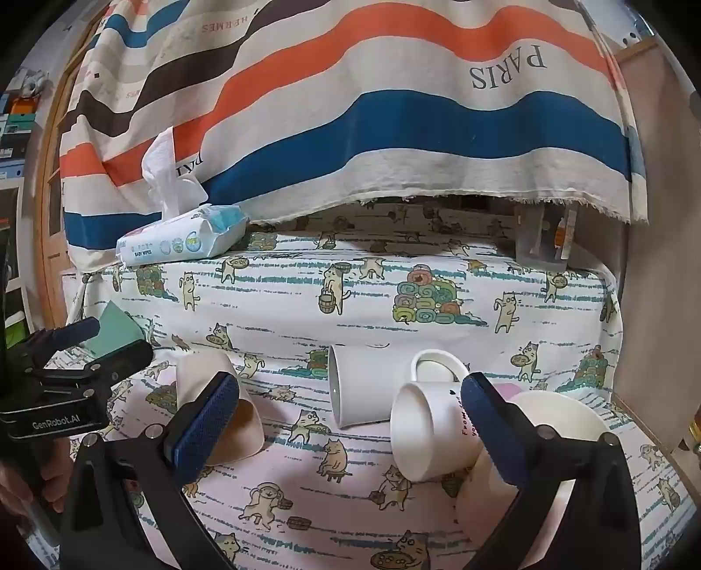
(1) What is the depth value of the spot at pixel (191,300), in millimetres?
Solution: approximately 310 mm
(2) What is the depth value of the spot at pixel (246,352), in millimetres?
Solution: approximately 327 mm
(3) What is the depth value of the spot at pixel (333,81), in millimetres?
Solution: approximately 243 mm
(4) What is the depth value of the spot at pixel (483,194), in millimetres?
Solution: approximately 274 mm
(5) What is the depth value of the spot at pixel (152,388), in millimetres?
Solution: approximately 264 mm
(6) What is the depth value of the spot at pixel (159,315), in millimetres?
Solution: approximately 332 mm
